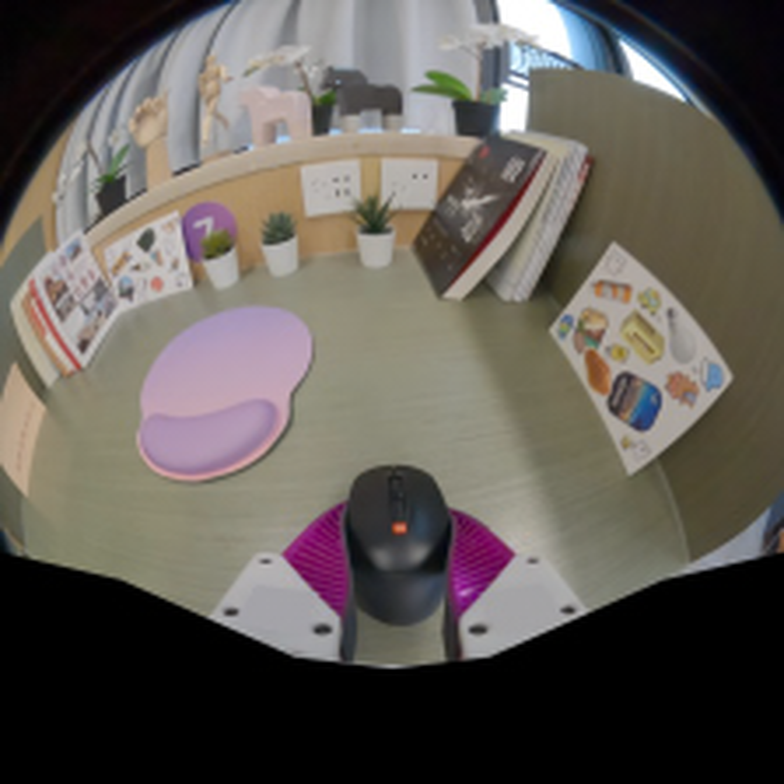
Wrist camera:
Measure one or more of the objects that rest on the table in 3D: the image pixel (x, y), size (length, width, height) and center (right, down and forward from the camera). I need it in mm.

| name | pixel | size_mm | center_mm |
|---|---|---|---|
| purple mouse pad | [218, 393] | [234, 221, 24] | [-199, -17, 288] |

